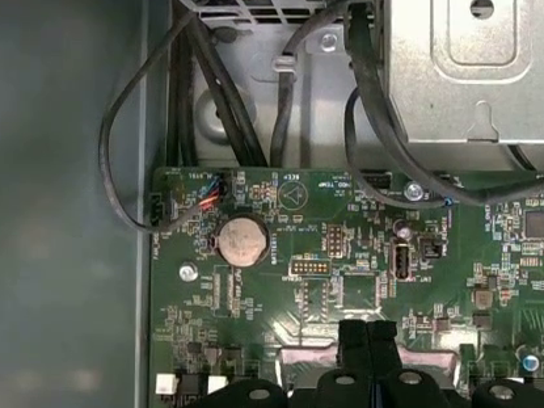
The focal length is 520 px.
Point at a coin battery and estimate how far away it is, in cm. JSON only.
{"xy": [243, 242], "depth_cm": 21.3}
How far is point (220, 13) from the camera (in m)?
0.213
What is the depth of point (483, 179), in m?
0.216
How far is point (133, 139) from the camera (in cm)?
20.6
